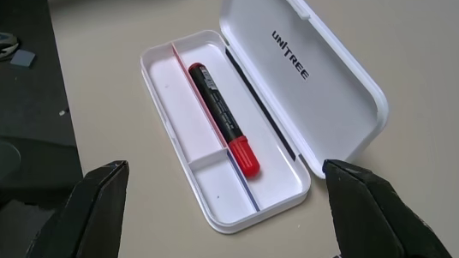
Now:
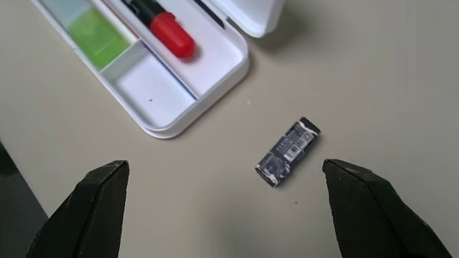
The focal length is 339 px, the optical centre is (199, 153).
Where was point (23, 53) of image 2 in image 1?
[129, 127]
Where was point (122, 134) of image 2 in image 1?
[188, 217]
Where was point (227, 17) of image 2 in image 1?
[299, 153]
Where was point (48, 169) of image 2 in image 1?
hidden
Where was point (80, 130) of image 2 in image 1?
[153, 202]
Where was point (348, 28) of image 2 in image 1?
hidden
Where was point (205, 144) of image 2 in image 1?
[254, 249]
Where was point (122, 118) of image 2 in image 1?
[191, 204]
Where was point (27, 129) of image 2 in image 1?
hidden
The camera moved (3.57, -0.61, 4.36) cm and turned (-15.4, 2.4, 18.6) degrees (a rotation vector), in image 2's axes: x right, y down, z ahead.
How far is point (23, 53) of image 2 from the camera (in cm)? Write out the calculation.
In image 1: (129, 127)
Lens distortion: small
Without the rotation = (129, 127) rotated by (15.4, -2.4, -18.6) degrees = (90, 60)
Disparity in x = 90 - 23 = 67 px
Pixels from centre = 90 - 199 = -109 px
Depth = (focal length · move right - pixels from centre · move ahead) / disparity = (339 · 3.57 - (-109) · 4.36) / 67 = (1210.23 - (-475.24)) / 67 = 1685.47 / 67 = 25.2 cm
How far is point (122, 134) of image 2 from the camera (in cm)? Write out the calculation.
In image 1: (188, 217)
Lens distortion: small
Without the rotation = (188, 217) rotated by (15.4, -2.4, -18.6) degrees = (180, 129)
Disparity in x = 180 - 122 = 58 px
Pixels from centre = 180 - 199 = -19 px
Depth = (focal length · move right - pixels from centre · move ahead) / disparity = (339 · 3.57 - (-19) · 4.36) / 58 = (1210.23 - (-82.84)) / 58 = 1293.07 / 58 = 22.3 cm
